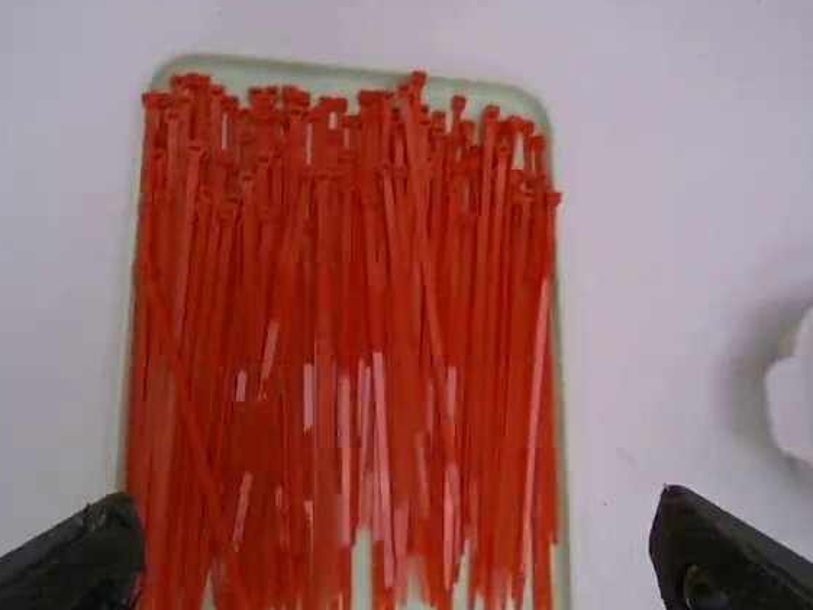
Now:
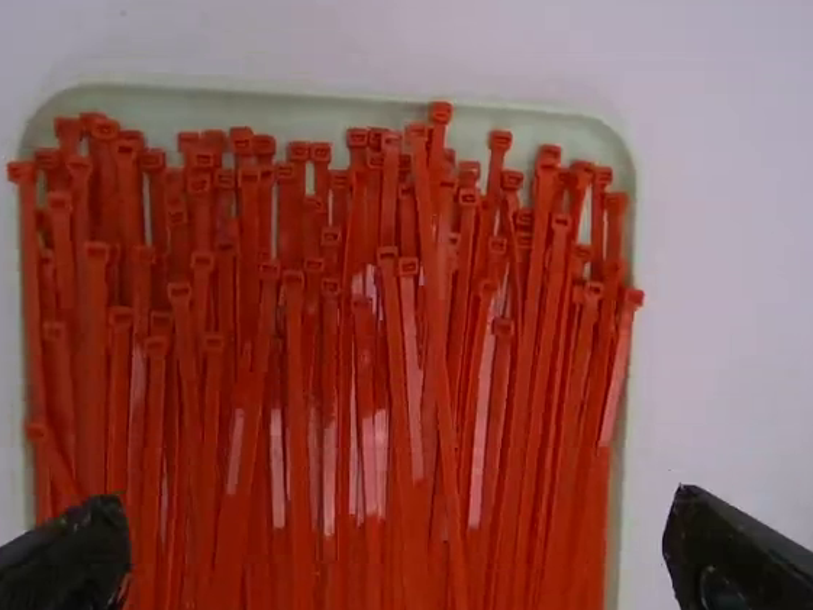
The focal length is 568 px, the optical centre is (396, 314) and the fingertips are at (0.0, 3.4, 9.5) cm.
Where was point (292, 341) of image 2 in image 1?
[320, 217]
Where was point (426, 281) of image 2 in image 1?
[412, 184]
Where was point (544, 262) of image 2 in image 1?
[492, 177]
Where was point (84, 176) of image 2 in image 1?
[188, 106]
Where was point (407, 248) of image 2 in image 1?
[398, 163]
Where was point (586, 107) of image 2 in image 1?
[516, 81]
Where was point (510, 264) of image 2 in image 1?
[469, 177]
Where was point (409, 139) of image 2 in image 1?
[399, 95]
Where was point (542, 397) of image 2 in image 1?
[497, 261]
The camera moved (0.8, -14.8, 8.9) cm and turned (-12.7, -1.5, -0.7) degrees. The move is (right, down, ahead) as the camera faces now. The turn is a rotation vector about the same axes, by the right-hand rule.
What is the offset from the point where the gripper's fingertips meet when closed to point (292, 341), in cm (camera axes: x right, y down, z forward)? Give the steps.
Same point in image 1: (320, 217)
Lens distortion: small
With the camera's turn undone = (320, 217) rotated by (12.7, 1.5, 0.7) degrees = (333, 80)
Disparity in y = 80 - 341 = -261 px
Pixels from centre = 80 - 314 = -234 px
Depth = (focal length * move down - pixels from centre * move ahead) / disparity = (568 * (-14.8) - (-234) * 8.9) / (-261) = (-8406.4 - (-2082.6)) / (-261) = -6323.8 / (-261) = 24.2 cm
Right of the camera = (x - centre x) * depth / focal length = (292 - 396) * 24.2 / 568 = -4.4 cm
Down from the camera = (y - centre y) * depth / focal length = (341 - 314) * 24.2 / 568 = 1.2 cm
From the fingertips = (right, down, depth) - fingertips = (-4.4, 1.2, 24.2) - (0.0, 3.4, 9.5) = (-4.4, -2.2, 14.7) cm
Is that point where the fingertips would close? no
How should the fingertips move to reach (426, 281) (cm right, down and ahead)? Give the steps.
Same point in image 1: (412, 184)
Lens distortion: small
With the camera's turn undone = (412, 184) rotated by (12.7, 1.5, 0.7) degrees = (431, 42)
Disparity in y = 42 - 281 = -239 px
Pixels from centre = 42 - 314 = -272 px
Depth = (focal length * move down - pixels from centre * move ahead) / disparity = (568 * (-14.8) - (-272) * 8.9) / (-239) = (-8406.4 - (-2420.8)) / (-239) = -5985.6 / (-239) = 25.0 cm
Right of the camera = (x - centre x) * depth / focal length = (426 - 396) * 25.0 / 568 = 1.3 cm
Down from the camera = (y - centre y) * depth / focal length = (281 - 314) * 25.0 / 568 = -1.5 cm
From the fingertips = (right, down, depth) - fingertips = (1.3, -1.5, 25.0) - (0.0, 3.4, 9.5) = (1.3, -4.9, 15.5) cm
Is that point where the fingertips would close? no
